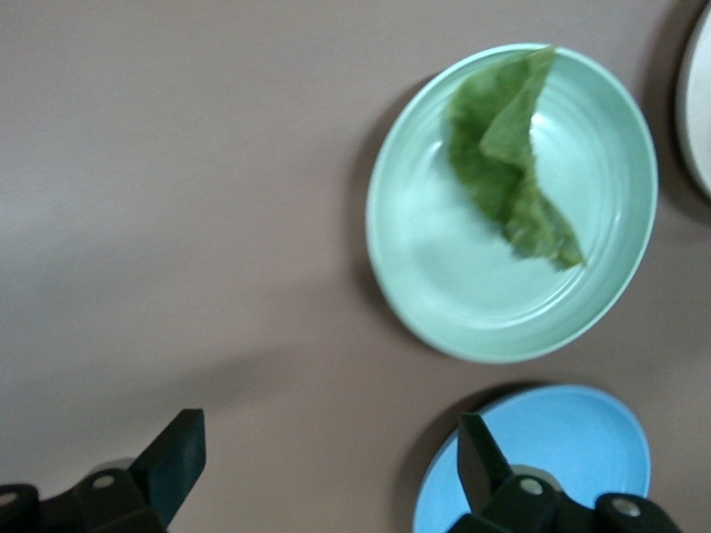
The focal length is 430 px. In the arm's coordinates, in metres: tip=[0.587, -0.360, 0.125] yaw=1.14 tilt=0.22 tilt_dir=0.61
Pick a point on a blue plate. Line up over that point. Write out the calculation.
Blue plate: at (571, 432)
Going straight down, the gripper lands at: (307, 329)
Offset right in the image ≈ 0.202 m
Offset up in the image ≈ -0.100 m
Image right, in the arm's axes = (cos(yaw), sin(yaw)) = (cos(1.14), sin(1.14)) = (0.418, 0.909)
Image up, in the arm's axes = (-sin(yaw), cos(yaw)) = (-0.909, 0.418)
Move = offset right · image right + offset up · image up = 0.202 · (0.418, 0.909) + (-0.100) · (-0.909, 0.418) = (0.175, 0.142) m
Goal = tip + move = (0.587, -0.360) + (0.175, 0.142) = (0.762, -0.218) m
Distance to move = √(0.175² + 0.142²) = 0.225 m
Lined up already (within 0.02 m)? 0.225 ≥ 0.02, so no
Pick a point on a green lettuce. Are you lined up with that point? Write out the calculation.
Green lettuce: at (504, 82)
Going straight down, the gripper lands at: (307, 329)
Offset right in the image ≈ 0.122 m
Offset up in the image ≈ 0.152 m
Image right, in the arm's axes = (cos(yaw), sin(yaw)) = (cos(1.14), sin(1.14)) = (0.418, 0.909)
Image up, in the arm's axes = (-sin(yaw), cos(yaw)) = (-0.909, 0.418)
Move = offset right · image right + offset up · image up = 0.122 · (0.418, 0.909) + 0.152 · (-0.909, 0.418) = (-0.087, 0.174) m
Goal = tip + move = (0.587, -0.360) + (-0.087, 0.174) = (0.500, -0.186) m
Distance to move = √((-0.087)² + 0.174²) = 0.195 m
Lined up (within 0.02 m)? 0.195 ≥ 0.02, so no
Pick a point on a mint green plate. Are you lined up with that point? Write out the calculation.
Mint green plate: at (484, 304)
Going straight down, the gripper lands at: (307, 329)
Offset right in the image ≈ 0.123 m
Offset up in the image ≈ 0.010 m
Image right, in the arm's axes = (cos(yaw), sin(yaw)) = (cos(1.14), sin(1.14)) = (0.418, 0.909)
Image up, in the arm's axes = (-sin(yaw), cos(yaw)) = (-0.909, 0.418)
Move = offset right · image right + offset up · image up = 0.123 · (0.418, 0.909) + 0.010 · (-0.909, 0.418) = (0.042, 0.116) m
Goal = tip + move = (0.587, -0.360) + (0.042, 0.116) = (0.629, -0.244) m
Distance to move = √(0.042² + 0.116²) = 0.123 m
Lined up (within 0.02 m)? 0.123 ≥ 0.02, so no
